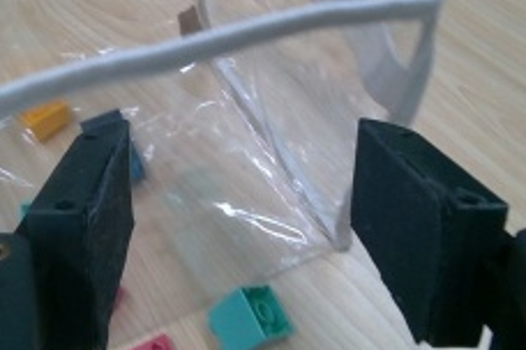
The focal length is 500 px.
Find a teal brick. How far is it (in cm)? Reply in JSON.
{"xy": [248, 318], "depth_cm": 27.3}
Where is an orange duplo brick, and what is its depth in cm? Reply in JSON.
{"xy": [44, 127], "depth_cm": 36.9}
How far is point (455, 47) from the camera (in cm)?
41.9
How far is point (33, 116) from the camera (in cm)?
36.8
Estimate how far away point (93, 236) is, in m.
0.071
